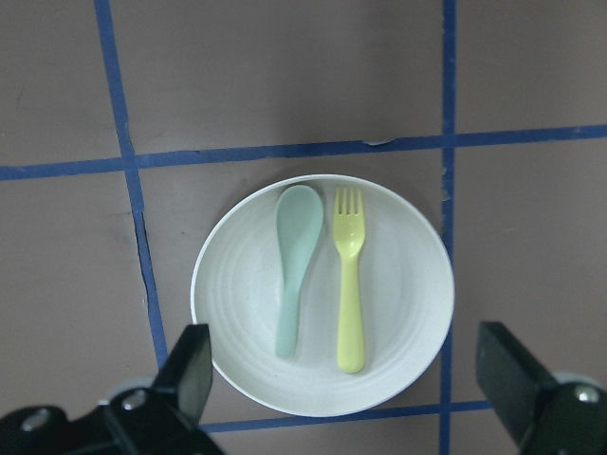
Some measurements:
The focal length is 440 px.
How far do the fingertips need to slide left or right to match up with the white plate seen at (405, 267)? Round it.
Right by 0.06 m.
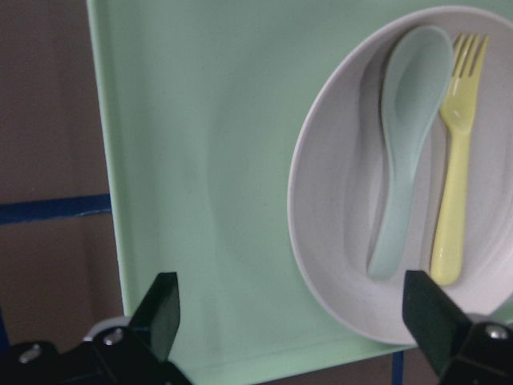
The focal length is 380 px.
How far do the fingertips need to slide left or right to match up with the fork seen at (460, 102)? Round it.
Right by 0.11 m.
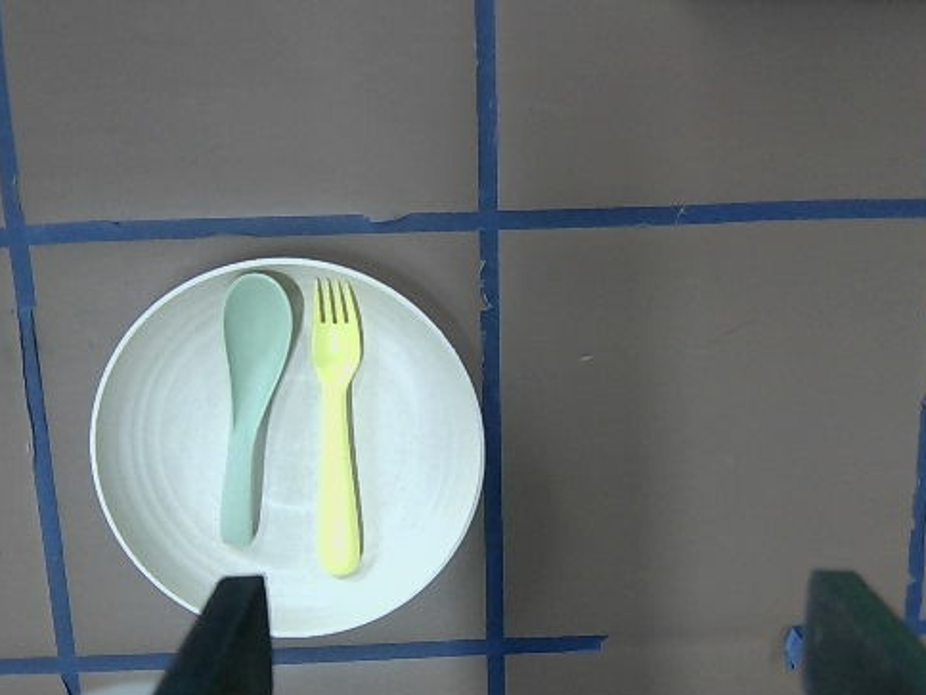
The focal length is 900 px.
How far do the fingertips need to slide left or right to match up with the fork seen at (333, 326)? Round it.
Left by 0.09 m.
